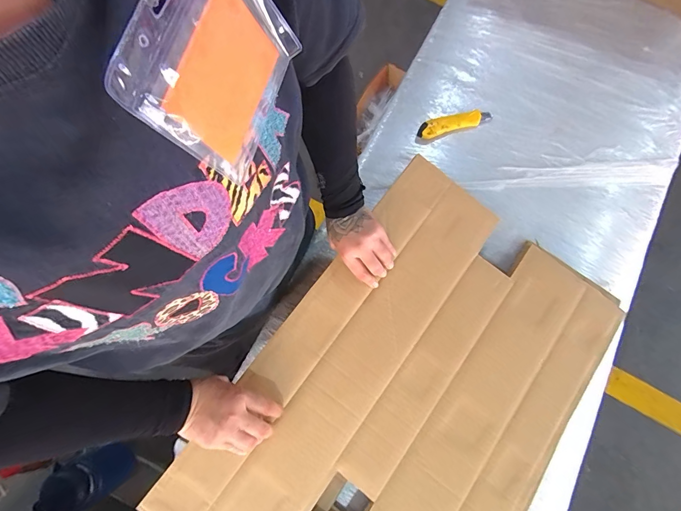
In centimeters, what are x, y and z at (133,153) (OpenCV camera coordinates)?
(-9.7, -4.8, 16.5)

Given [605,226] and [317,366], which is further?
[605,226]

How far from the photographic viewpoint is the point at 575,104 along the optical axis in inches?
28.86

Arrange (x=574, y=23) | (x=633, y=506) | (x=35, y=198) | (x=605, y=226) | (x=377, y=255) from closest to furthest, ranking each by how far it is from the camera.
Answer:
(x=35, y=198) < (x=377, y=255) < (x=605, y=226) < (x=574, y=23) < (x=633, y=506)

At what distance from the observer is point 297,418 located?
0.53 metres

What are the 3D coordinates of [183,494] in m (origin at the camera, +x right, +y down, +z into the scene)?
(-0.218, 0.333, 0.490)

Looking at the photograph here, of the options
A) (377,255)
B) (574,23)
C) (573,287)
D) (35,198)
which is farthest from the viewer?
(574,23)

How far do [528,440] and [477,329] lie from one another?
0.592 ft

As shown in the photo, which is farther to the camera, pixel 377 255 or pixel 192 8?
pixel 377 255

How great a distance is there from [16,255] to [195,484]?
0.47 m

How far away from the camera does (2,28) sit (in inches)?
5.25

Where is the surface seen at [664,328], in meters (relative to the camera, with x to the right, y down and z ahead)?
(1.247, 0.280, 1.313)

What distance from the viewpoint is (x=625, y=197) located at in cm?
69.3

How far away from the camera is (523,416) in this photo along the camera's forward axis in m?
0.54

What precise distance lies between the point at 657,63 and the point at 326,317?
0.92 metres

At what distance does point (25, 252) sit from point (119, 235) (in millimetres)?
36

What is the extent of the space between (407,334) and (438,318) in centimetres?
6.2

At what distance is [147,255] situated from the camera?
204mm

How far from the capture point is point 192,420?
0.45 metres

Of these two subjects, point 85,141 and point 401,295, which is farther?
point 401,295

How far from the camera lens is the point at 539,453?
21.02 inches

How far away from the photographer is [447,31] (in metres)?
0.78

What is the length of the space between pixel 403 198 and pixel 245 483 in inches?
19.76
